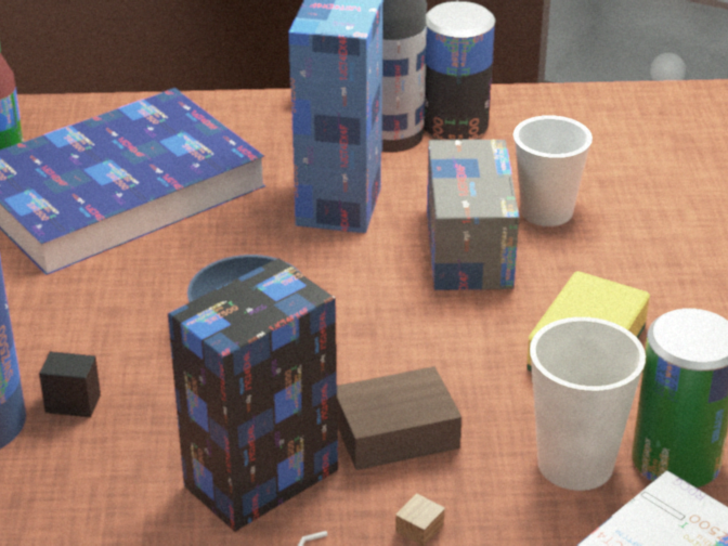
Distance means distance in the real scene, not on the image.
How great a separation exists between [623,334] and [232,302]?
283 millimetres

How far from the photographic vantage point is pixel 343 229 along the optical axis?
4.650 feet

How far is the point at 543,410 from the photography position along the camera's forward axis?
1.121m

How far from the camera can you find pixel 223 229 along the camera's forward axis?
4.667ft

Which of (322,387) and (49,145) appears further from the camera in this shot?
(49,145)

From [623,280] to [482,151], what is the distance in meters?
0.166

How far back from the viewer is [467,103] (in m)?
1.510

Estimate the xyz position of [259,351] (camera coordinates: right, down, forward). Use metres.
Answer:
(-0.069, 0.052, 1.047)

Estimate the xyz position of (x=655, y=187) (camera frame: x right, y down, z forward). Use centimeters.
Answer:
(27.2, -7.9, 147.6)

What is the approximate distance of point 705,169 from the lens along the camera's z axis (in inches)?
59.09

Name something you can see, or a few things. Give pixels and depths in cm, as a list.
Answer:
- block (398, 417): 117.1 cm
- can (458, 70): 148.8 cm

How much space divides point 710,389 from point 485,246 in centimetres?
28.5

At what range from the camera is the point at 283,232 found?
1.418m

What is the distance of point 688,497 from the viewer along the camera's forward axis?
41.77 inches

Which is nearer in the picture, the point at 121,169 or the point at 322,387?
the point at 322,387

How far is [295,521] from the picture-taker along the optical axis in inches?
44.48

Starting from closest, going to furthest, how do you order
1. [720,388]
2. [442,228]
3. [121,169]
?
[720,388]
[442,228]
[121,169]

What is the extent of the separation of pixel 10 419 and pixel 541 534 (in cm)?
40.4
